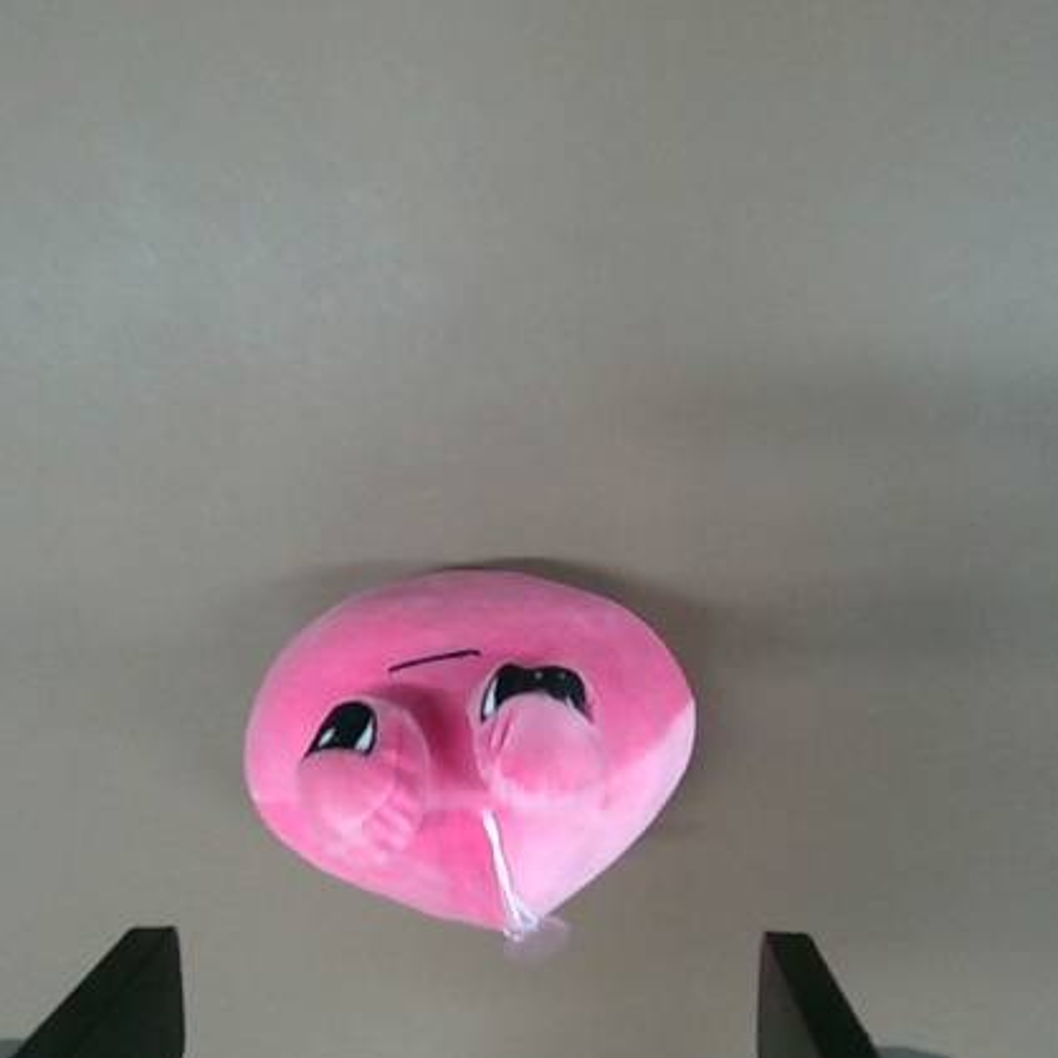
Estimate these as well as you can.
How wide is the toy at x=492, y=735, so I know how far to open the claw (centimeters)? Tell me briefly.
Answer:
I'd say 16.8 centimeters.
